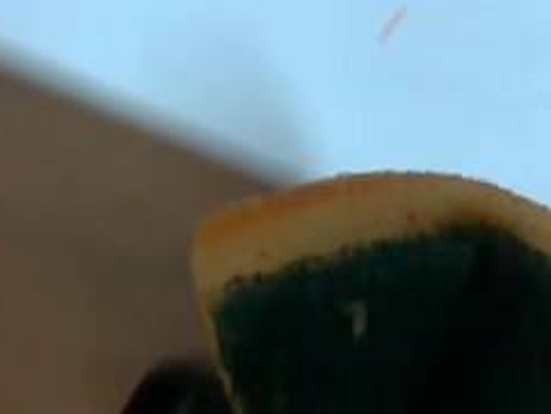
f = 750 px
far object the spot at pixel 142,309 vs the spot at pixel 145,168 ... the spot at pixel 145,168
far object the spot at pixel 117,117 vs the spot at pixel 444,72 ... the spot at pixel 117,117
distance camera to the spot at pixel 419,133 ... 494 mm
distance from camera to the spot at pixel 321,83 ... 500 mm
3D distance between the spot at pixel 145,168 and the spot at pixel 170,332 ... 139 mm
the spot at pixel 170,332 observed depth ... 489 mm
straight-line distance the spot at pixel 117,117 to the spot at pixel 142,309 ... 173 mm
